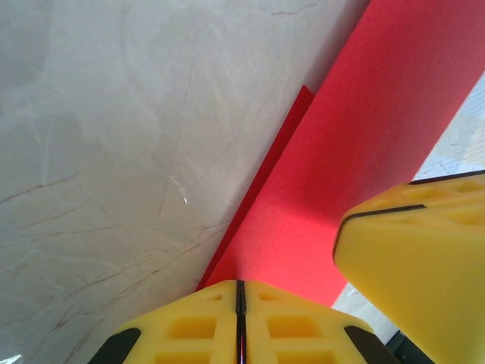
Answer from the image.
1. In this image, is the paper at (x=356, y=152) less than 5.9 inches from the tips of the fingers? (Y/N)
Y
